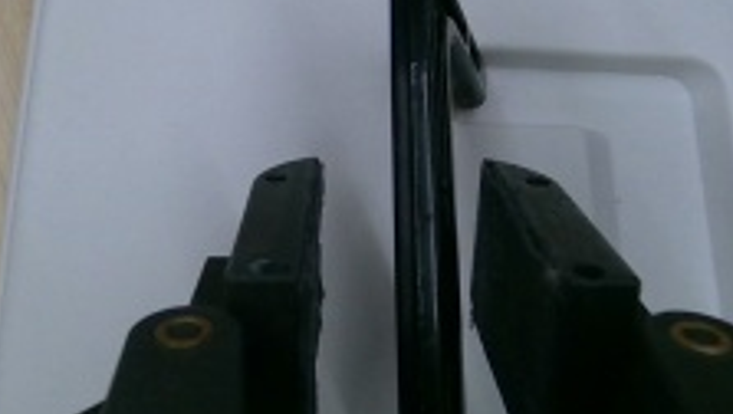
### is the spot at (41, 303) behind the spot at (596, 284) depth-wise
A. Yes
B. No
A

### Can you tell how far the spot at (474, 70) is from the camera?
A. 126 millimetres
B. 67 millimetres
A

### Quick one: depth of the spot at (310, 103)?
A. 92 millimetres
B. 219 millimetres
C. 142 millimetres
C

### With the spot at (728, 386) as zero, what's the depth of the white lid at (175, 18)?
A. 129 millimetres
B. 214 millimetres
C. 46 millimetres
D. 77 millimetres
D

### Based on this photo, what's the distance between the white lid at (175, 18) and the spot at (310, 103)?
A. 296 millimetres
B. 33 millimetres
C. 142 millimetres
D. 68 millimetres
B

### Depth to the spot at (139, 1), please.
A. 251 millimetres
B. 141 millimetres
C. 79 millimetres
B

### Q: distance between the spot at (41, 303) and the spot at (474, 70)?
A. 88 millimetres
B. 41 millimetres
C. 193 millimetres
A

